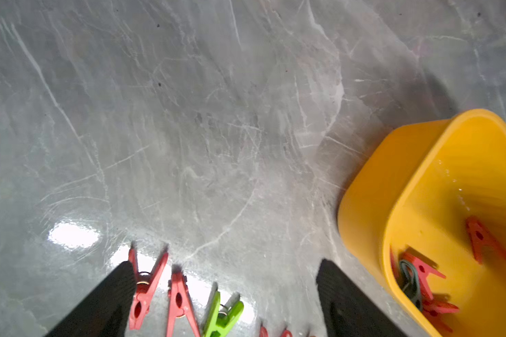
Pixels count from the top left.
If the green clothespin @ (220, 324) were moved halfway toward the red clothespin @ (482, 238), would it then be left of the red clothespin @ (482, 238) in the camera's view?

yes

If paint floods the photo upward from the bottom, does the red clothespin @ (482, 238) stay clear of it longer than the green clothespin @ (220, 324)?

yes

